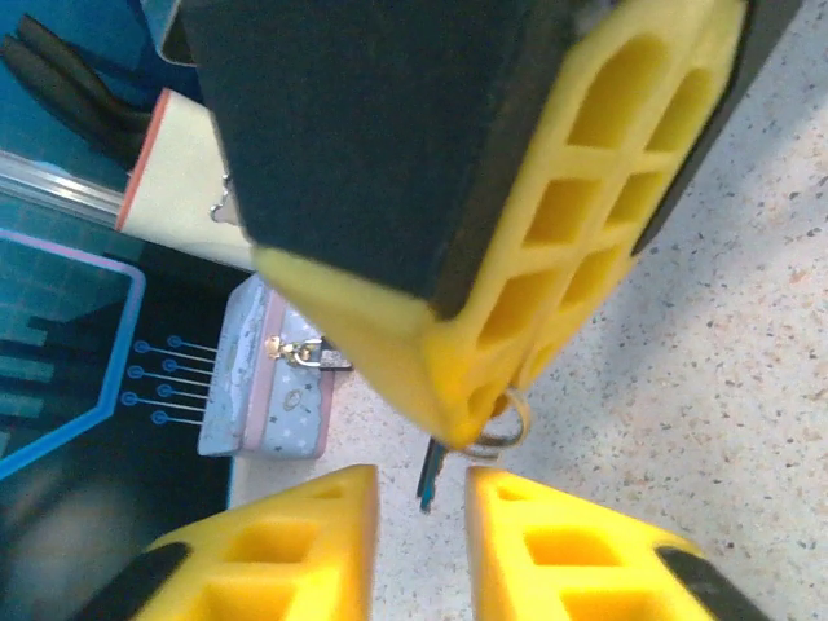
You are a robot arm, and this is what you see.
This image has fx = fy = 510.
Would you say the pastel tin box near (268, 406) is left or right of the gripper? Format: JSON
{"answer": "left"}
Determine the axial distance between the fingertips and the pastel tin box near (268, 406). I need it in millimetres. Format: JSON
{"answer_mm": 267}
